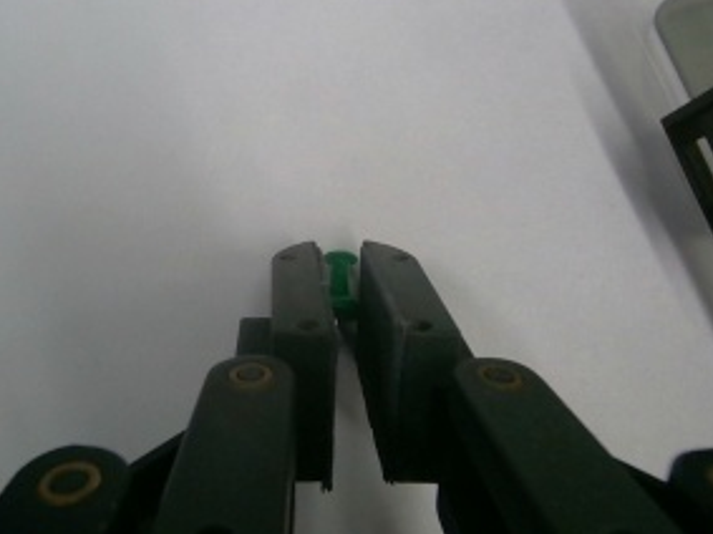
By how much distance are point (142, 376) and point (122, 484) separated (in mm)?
56

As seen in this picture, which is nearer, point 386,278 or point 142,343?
point 386,278

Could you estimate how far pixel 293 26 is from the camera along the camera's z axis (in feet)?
0.393

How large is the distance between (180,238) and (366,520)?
0.067 meters

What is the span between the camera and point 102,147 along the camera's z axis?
112 mm

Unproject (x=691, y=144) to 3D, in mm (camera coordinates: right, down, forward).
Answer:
(64, -24, 114)

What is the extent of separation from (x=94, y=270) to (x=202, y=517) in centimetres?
7.7

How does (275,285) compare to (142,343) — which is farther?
(142,343)

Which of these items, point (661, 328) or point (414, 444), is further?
point (661, 328)

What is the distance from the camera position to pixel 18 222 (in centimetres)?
10.8

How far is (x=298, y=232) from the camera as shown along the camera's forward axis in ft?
0.372

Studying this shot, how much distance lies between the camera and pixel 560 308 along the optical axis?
0.116 meters

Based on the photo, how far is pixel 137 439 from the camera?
104mm

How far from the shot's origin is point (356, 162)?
4.59 inches

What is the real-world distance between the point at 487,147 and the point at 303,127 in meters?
0.039

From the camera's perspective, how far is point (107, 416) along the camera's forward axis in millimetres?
105

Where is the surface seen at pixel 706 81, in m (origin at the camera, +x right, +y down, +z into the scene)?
(0.072, -0.039, 0.123)

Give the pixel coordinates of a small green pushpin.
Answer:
[338,278]
